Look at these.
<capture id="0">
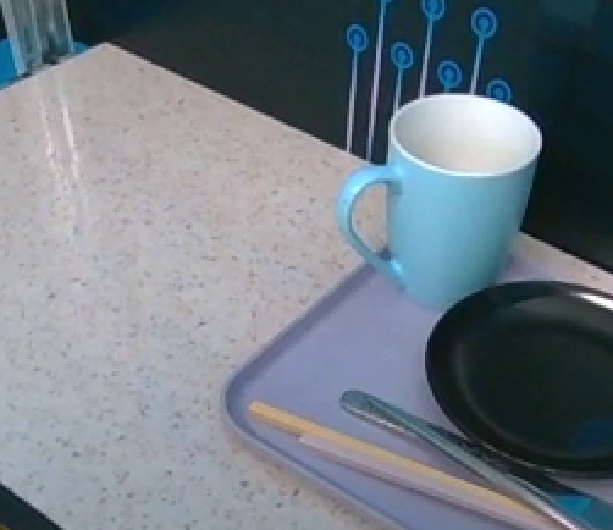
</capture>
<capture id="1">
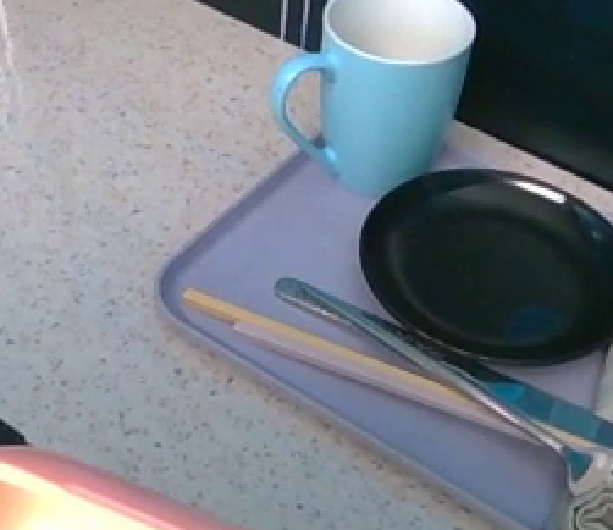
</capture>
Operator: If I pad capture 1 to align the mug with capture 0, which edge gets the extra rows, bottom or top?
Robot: Top.
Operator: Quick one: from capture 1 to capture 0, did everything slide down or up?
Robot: Down.
